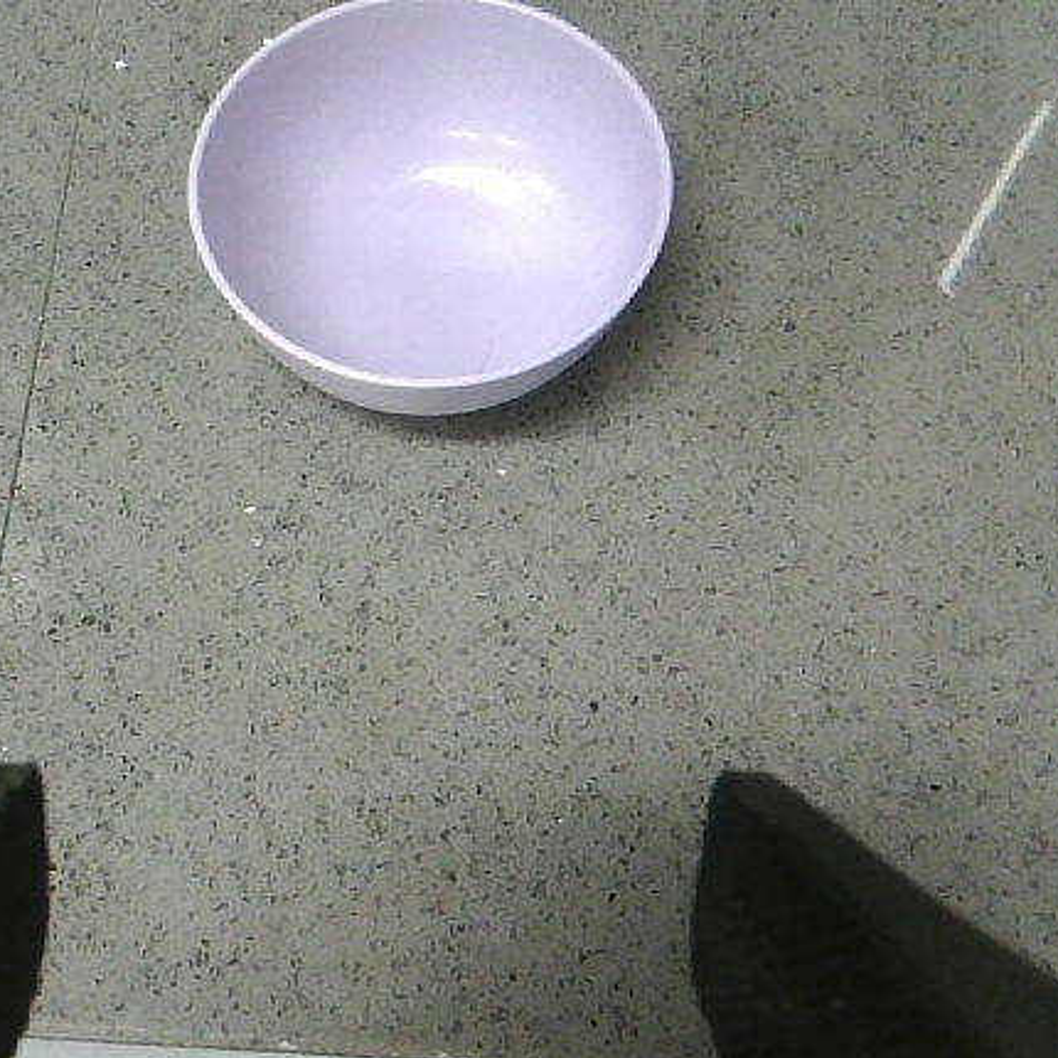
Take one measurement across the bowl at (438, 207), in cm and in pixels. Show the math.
Physical span ≈ 13.1 cm
Endpoints: (190, 207), (670, 207)
Span in the image = 670 - 190 = 480 px
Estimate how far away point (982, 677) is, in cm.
34.1
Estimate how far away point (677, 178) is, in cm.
40.6
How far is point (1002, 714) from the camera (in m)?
0.336
